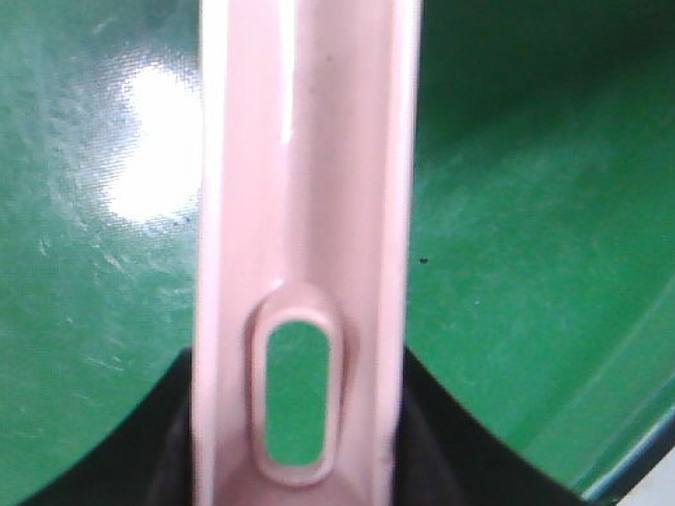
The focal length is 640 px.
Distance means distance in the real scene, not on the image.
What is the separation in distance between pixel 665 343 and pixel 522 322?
46 millimetres

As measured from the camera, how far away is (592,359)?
0.734ft

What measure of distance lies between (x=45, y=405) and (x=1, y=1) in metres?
0.145

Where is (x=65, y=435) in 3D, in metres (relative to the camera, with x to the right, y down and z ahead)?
(-0.105, 0.070, 0.245)

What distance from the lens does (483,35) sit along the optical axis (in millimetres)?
175

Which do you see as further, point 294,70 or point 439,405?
point 294,70

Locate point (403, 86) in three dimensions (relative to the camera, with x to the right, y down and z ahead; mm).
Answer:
(10, -26, 98)

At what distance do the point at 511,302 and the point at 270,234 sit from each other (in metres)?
0.118

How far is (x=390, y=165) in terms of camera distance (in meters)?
0.100

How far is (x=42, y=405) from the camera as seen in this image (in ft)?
0.783

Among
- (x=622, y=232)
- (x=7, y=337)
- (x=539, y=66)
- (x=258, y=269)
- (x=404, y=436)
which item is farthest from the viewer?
(x=7, y=337)

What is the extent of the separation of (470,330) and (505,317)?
1.2 cm

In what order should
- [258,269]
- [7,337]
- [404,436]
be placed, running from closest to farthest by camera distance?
[404,436] → [258,269] → [7,337]

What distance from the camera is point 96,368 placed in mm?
230

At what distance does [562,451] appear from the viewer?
244 mm

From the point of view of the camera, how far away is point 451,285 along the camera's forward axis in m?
0.211

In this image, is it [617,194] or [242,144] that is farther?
[617,194]

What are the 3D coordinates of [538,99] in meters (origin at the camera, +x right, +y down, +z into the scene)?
(0.056, -0.043, 0.183)

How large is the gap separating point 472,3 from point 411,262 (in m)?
0.079

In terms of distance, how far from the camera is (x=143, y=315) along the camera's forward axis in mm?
219

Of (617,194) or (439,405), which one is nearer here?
(439,405)

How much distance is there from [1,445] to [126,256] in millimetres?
104

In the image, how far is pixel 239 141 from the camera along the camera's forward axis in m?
0.104
